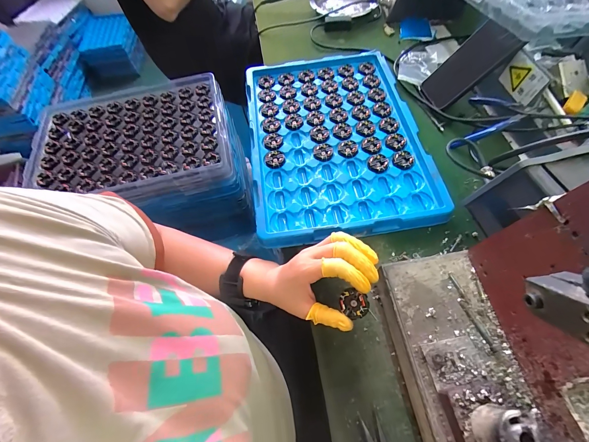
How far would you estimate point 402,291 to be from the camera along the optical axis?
29.6 cm

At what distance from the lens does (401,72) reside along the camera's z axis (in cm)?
53.0

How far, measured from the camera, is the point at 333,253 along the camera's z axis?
0.935 feet

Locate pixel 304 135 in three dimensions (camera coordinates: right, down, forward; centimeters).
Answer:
(1.7, -14.7, 46.4)

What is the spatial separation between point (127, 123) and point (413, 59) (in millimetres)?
601

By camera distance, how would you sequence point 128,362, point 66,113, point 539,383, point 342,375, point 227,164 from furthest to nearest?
point 66,113 → point 227,164 → point 342,375 → point 539,383 → point 128,362

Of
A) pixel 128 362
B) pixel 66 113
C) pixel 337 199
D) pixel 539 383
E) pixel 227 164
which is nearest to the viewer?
pixel 128 362

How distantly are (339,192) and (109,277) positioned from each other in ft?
0.989

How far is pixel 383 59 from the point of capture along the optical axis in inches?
21.18

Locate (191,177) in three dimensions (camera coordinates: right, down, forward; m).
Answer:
(-0.190, -0.080, 0.498)

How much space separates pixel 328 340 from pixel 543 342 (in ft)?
0.653

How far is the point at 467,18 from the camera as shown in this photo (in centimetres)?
60.2

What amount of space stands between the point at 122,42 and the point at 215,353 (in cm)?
260.4

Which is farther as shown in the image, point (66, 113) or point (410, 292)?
point (66, 113)

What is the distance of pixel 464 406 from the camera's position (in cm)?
22.1

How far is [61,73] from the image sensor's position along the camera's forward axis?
1779 mm

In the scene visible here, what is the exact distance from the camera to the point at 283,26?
63.2cm

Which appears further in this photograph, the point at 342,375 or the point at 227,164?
the point at 227,164

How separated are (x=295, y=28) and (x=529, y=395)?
2.479ft

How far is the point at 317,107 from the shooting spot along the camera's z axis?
491mm

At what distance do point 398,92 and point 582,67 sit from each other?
0.302m

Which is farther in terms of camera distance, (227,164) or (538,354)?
(227,164)

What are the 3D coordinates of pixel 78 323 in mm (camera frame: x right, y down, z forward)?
(-145, 69, 182)
